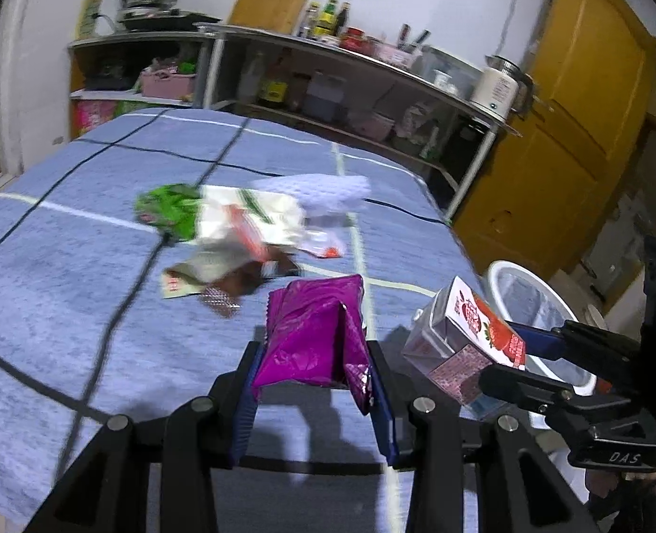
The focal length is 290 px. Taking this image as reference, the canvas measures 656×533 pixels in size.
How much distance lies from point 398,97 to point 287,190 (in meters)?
1.251

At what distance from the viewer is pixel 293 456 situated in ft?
0.408

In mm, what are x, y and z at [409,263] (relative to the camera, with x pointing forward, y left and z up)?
(290, -84, 4)

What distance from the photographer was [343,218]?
0.313m

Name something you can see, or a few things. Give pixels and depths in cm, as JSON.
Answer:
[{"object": "crumpled purple wrapper", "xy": [316, 331], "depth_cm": 9.8}]

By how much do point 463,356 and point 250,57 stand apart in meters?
1.329

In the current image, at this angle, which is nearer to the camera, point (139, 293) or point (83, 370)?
point (83, 370)

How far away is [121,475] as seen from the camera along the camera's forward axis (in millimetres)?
40

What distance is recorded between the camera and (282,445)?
5.00 inches

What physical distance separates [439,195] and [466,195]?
13.1cm

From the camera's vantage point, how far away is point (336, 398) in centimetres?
15.9

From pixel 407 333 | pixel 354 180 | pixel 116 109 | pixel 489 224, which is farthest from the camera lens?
pixel 489 224

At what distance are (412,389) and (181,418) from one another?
7.1 cm

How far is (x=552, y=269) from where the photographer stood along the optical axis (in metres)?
1.342

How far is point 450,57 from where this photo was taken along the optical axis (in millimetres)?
866

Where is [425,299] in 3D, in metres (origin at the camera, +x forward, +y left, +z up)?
(0.256, -0.090, -0.030)

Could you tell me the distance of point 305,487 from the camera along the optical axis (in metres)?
0.113

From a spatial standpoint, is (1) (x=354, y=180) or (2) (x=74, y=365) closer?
(2) (x=74, y=365)
